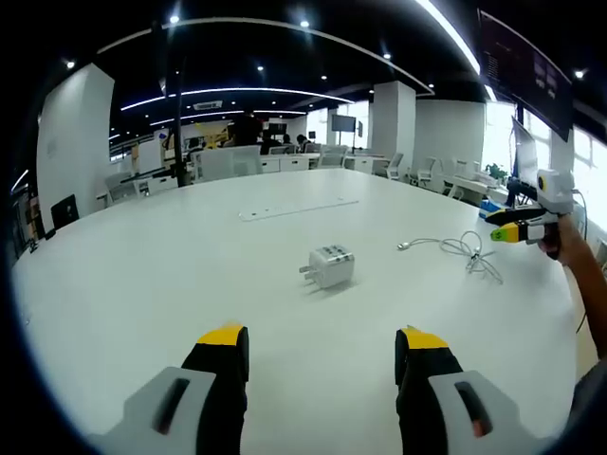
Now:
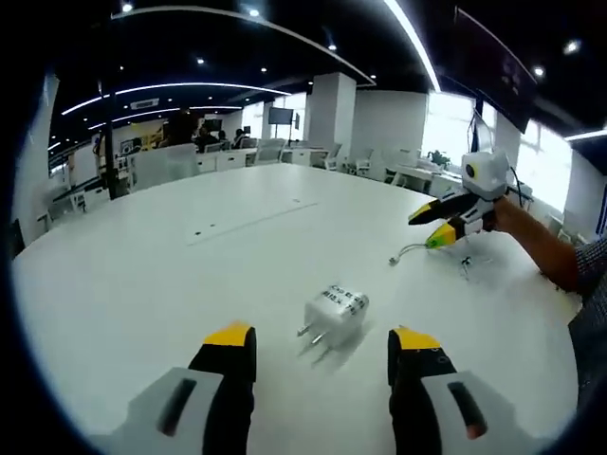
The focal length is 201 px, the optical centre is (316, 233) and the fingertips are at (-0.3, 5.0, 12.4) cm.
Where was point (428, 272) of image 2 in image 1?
[435, 264]
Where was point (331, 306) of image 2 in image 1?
[326, 256]
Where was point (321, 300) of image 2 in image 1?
[321, 251]
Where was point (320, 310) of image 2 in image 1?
[317, 257]
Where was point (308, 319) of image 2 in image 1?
[309, 265]
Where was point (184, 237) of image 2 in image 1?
[239, 217]
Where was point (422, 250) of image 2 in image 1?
[434, 245]
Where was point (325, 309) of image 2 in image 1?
[321, 257]
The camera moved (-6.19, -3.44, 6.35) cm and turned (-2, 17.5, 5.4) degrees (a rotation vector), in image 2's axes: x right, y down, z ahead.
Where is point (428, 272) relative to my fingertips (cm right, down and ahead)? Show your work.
Match in image 1: (435, 264)
Lens distortion: significant, but it mostly cancels in the depth
Corrected for the turn = (435, 264) rotated by (2, -17.5, -5.4) degrees = (364, 246)
Parallax in x = 364 - 428 = -64 px
Pixels from centre = 364 - 316 = 48 px
Depth = (focal length × move right - pixels from centre × move ahead) / parallax = (201 × (-6.19) - 48 × 6.35) / (-64) = (-1244.19 - 304.8) / (-64) = -1548.99 / (-64) = 24.2 cm
Right of the camera ≈ 15.4 cm
Down from the camera ≈ 5.4 cm
From the fingertips = (right, down, depth) - fingertips = (15.4, 5.4, 24.2) - (-0.3, 5.0, 12.4) = (15.7, 0.4, 11.8) cm
Between the fingers? no
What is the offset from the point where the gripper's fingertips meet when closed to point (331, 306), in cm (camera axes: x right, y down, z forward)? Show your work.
Match in image 1: (326, 256)
Lens distortion: small
Corrected for the turn = (326, 256) rotated by (2, -17.5, -5.4) degrees = (266, 251)
Parallax in x = 266 - 331 = -65 px
Pixels from centre = 266 - 316 = -50 px
Depth = (focal length × move right - pixels from centre × move ahead) / parallax = (201 × (-6.19) - (-50) × 6.35) / (-65) = (-1244.19 - (-317.5)) / (-65) = -926.69 / (-65) = 14.3 cm
Right of the camera ≈ 1.1 cm
Down from the camera ≈ 5.5 cm
From the fingertips = (right, down, depth) - fingertips = (1.1, 5.5, 14.3) - (-0.3, 5.0, 12.4) = (1.4, 0.5, 1.9) cm
Between the fingers? no
